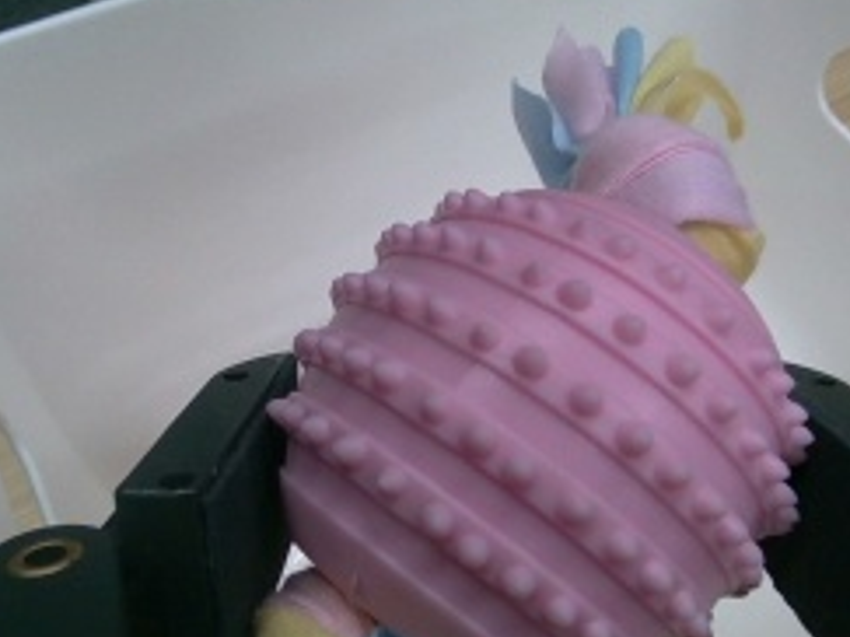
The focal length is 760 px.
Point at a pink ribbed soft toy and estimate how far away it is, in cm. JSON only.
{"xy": [540, 418], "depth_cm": 6.9}
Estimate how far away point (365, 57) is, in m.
0.197
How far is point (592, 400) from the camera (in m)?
0.068
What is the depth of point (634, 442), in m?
0.067
